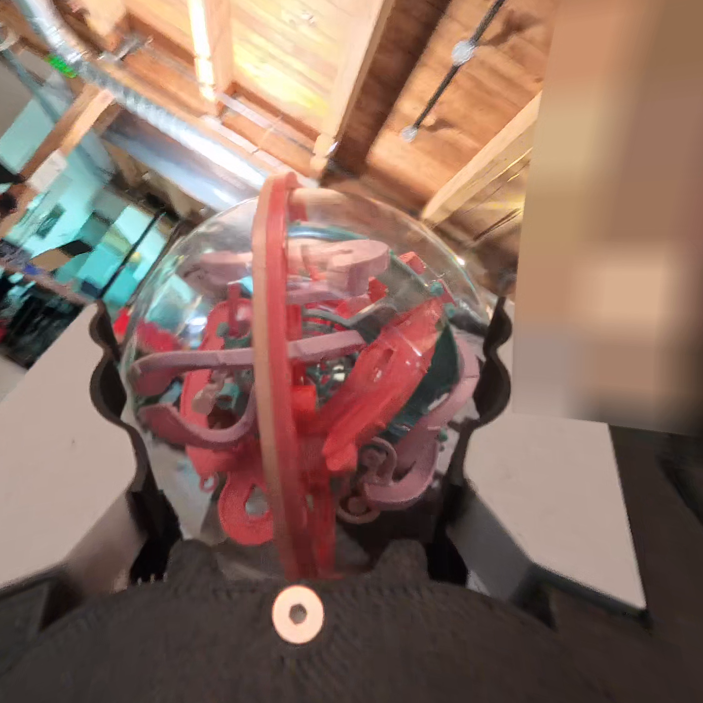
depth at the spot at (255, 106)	4.16 m
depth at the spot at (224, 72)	3.64 m
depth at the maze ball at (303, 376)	0.11 m
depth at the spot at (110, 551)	0.06 m
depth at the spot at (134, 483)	0.07 m
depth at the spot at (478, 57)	2.74 m
